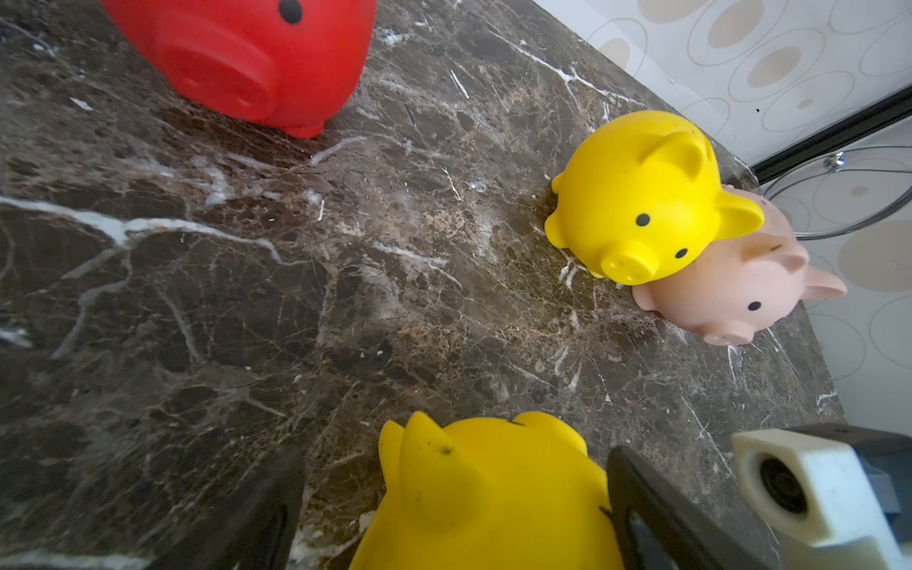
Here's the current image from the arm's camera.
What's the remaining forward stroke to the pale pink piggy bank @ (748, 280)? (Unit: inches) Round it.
5 inches.
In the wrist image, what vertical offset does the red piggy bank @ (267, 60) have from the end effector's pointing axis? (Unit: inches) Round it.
Up 4 inches.
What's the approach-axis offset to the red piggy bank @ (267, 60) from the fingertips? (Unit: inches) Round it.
3 inches.
